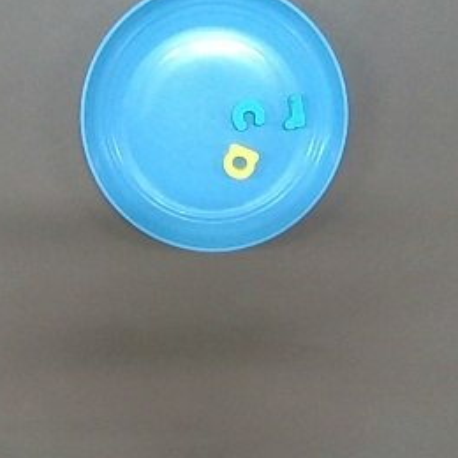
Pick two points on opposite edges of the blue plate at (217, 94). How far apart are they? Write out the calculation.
True size ≈ 19.6 cm
Opposite edges: (81, 115), (347, 115)
Apparent size = 347 − 81 = 266 px
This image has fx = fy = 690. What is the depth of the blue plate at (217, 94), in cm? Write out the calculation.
Distance = focal length × true size ÷ apparent size = 690 × 19.6 ÷ 266 = 50.8 cm
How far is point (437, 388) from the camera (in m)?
0.598
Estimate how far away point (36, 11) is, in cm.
50.2
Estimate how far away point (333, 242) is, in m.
0.557
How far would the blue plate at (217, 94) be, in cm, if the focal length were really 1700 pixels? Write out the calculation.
Distance = focal length × true size ÷ apparent size = 1700 × 19.6 ÷ 266 = 125.3 cm
